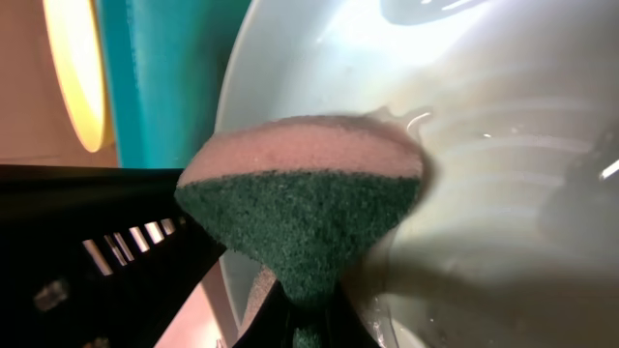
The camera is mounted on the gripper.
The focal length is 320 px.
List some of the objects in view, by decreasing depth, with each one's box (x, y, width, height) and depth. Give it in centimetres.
1. yellow bowl: [44, 0, 70, 153]; 31.1 cm
2. teal plastic tray: [96, 0, 155, 168]; 17.4 cm
3. white plate: [217, 0, 402, 348]; 6.5 cm

